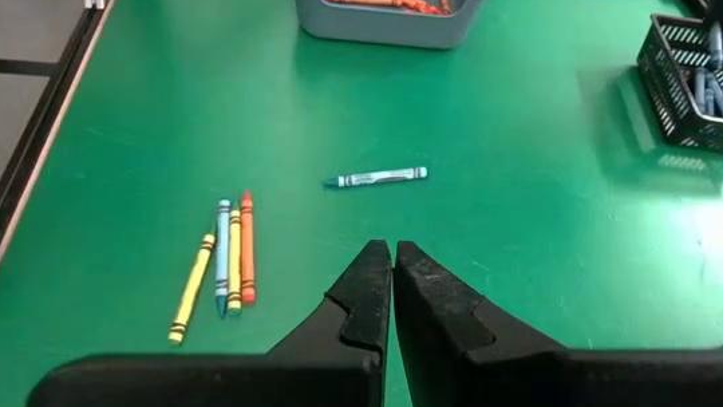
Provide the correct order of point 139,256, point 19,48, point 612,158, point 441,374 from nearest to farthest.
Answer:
1. point 441,374
2. point 139,256
3. point 612,158
4. point 19,48

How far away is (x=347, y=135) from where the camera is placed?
0.39 meters

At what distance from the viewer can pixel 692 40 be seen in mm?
471

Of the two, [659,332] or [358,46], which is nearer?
[659,332]

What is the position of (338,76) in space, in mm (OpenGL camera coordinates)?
(-24, 127, -432)

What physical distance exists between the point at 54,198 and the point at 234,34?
0.24 metres

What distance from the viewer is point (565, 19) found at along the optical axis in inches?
20.88

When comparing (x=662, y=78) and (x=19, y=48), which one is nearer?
(x=662, y=78)

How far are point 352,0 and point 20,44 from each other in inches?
61.69

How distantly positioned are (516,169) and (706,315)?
18.2cm

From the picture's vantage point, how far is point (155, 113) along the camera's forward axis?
38.2 centimetres

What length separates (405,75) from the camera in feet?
1.46

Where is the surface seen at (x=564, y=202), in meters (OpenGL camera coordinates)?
(0.176, 0.001, -0.381)

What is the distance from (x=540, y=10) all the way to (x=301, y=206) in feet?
1.34

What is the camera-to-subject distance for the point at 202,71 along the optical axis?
1.365ft

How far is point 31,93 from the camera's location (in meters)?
1.36

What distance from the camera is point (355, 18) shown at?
0.43 m

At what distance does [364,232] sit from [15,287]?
24.4cm

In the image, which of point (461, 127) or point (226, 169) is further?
point (461, 127)

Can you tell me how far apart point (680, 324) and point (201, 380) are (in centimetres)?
40.0

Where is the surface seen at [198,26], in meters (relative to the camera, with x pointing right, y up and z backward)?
(-0.171, 0.187, -0.450)

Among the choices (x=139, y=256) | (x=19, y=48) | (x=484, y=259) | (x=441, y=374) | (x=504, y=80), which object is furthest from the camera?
(x=19, y=48)

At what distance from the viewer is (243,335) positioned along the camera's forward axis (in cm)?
29.1
